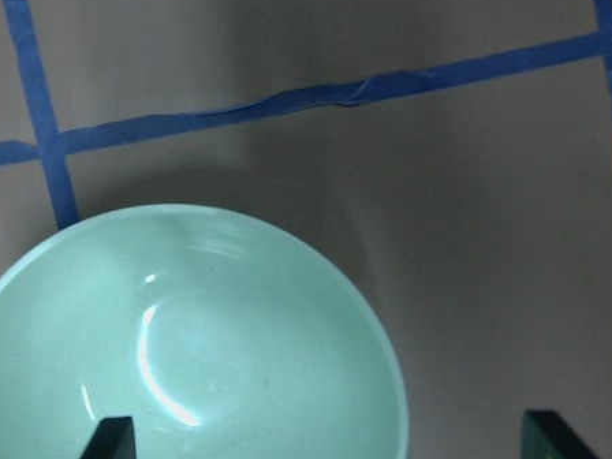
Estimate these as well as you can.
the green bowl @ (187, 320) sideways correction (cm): 4.9 left
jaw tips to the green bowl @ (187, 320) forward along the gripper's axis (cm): 10.1
